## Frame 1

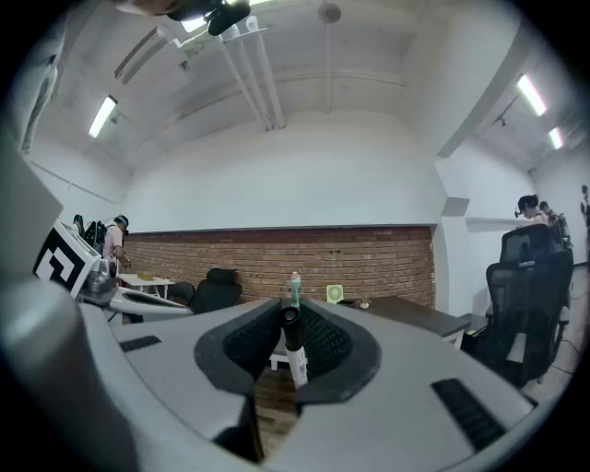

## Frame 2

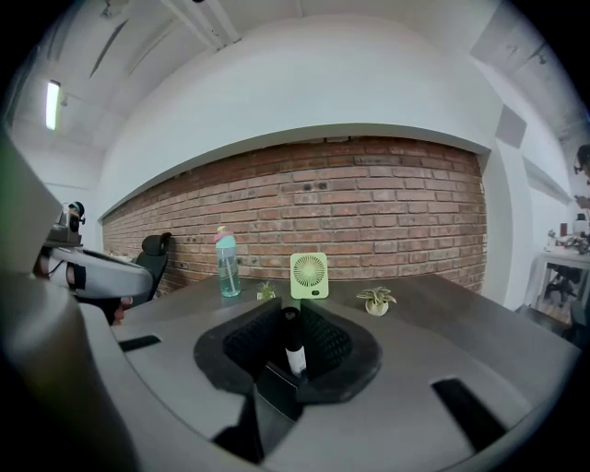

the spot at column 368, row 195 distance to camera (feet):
1.9
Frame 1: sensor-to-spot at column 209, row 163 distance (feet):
5.4
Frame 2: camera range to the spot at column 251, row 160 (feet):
2.3
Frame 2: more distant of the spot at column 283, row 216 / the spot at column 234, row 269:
spot at column 283, row 216
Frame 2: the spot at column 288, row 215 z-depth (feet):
2.2
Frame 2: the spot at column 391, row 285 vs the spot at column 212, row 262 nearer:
spot at column 391, row 285
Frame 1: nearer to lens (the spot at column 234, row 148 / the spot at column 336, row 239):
spot at column 336, row 239
